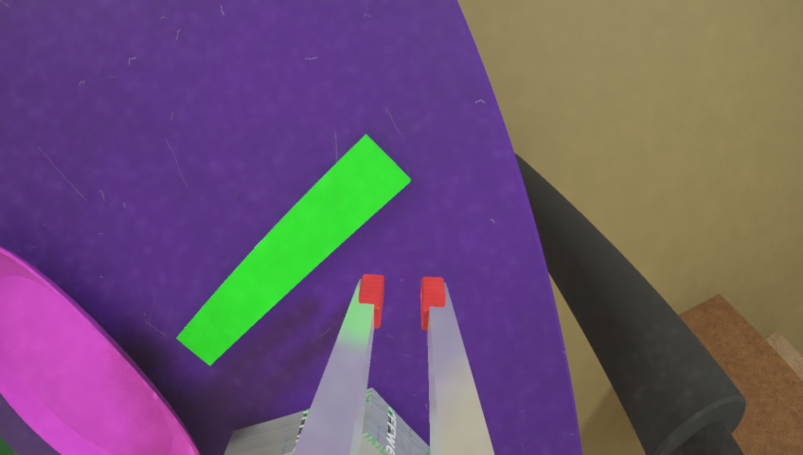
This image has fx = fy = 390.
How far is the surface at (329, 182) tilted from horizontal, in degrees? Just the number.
0
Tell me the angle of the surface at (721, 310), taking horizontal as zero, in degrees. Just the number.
90
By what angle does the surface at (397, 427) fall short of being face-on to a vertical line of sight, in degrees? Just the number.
90
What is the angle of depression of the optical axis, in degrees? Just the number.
66
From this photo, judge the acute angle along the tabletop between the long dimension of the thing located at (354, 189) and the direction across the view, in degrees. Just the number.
43
